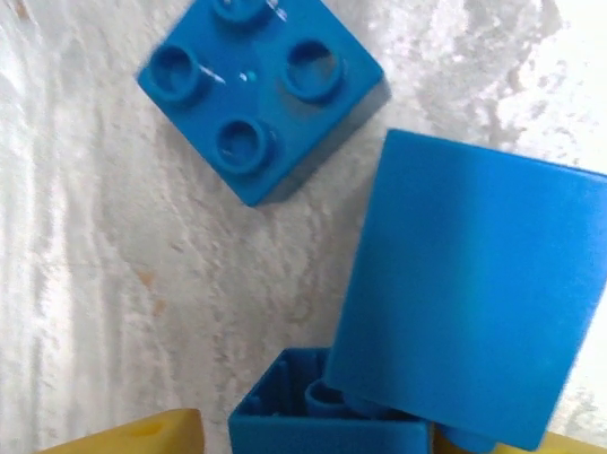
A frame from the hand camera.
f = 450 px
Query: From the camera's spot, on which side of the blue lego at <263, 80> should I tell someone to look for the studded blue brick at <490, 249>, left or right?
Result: right
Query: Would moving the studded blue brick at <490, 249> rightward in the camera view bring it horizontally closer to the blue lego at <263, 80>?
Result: no
